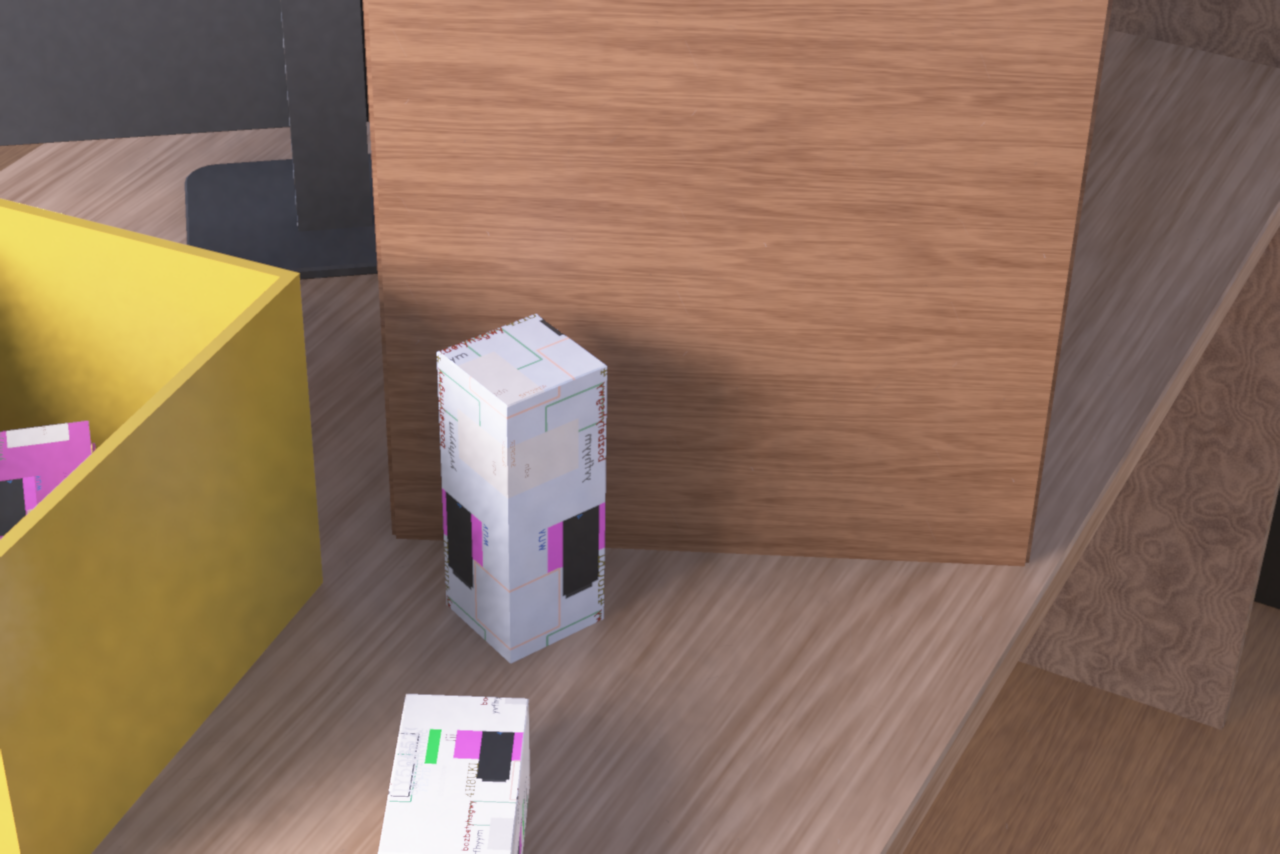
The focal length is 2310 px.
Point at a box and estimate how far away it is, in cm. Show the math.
Pixel: (523, 484)
Endpoints: (520, 320), (532, 652)
Apparent size = sqrt((532 - 520)^2 + (652 - 320)^2) = 332 px
Physical size ≈ 19.8 cm
Depth = focal length * physical size / apparent size = 2310 * 19.8 / 332 = 137.8 cm
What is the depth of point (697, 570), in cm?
142.2
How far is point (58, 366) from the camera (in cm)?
138.4
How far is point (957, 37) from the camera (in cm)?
122.8
